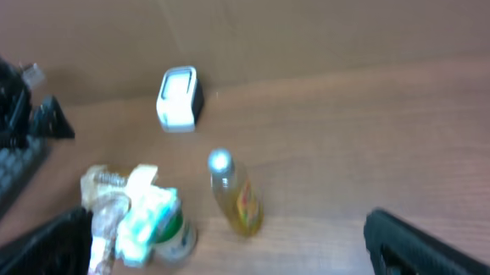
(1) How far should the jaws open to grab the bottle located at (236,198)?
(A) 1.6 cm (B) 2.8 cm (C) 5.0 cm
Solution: (C)
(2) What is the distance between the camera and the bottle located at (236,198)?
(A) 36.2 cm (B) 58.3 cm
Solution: (A)
